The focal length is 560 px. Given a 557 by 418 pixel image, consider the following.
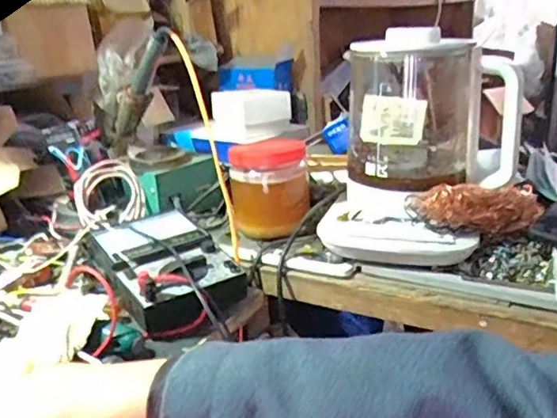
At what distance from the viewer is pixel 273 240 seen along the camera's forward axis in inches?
25.53

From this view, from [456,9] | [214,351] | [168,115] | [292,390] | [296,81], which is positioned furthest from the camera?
[456,9]

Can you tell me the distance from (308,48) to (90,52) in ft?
1.411

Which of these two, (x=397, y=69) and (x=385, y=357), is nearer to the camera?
(x=385, y=357)

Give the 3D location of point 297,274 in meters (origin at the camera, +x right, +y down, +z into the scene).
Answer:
(0.021, 0.069, 0.591)

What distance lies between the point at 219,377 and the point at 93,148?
523 mm

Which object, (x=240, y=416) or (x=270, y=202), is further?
(x=270, y=202)

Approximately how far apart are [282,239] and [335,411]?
1.263 ft

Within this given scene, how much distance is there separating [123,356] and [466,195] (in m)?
0.349

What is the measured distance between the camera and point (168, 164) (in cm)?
73.6

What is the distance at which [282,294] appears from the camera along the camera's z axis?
59.9 cm

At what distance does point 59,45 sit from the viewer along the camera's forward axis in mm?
742

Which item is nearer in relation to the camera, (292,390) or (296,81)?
(292,390)

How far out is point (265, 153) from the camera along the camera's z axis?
0.644m

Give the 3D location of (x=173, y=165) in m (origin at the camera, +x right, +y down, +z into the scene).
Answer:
(-0.138, -0.058, 0.738)

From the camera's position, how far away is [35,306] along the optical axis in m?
0.518

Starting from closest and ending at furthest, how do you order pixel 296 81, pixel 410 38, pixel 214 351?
pixel 214 351, pixel 410 38, pixel 296 81

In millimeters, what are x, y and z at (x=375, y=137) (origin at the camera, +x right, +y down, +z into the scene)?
(145, -107, 829)

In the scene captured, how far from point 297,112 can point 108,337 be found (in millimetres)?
746

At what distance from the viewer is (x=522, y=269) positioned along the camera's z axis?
52.4 cm

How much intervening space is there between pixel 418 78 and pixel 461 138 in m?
0.080

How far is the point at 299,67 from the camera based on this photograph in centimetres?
108.8

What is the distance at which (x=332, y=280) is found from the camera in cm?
57.5
